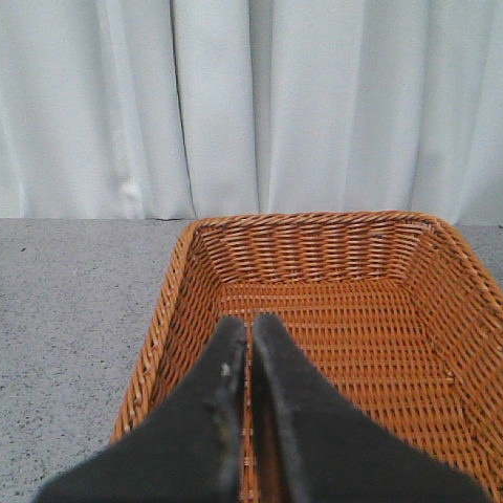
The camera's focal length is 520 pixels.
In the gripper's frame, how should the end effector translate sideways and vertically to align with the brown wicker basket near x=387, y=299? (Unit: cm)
Shift 13.0 cm to the right and 14.4 cm down.
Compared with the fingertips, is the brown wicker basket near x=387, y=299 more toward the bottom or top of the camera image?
The brown wicker basket near x=387, y=299 is closer to the top edge than the fingertips.
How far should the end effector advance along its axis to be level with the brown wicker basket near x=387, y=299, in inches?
The brown wicker basket near x=387, y=299 is 12.0 in ahead.
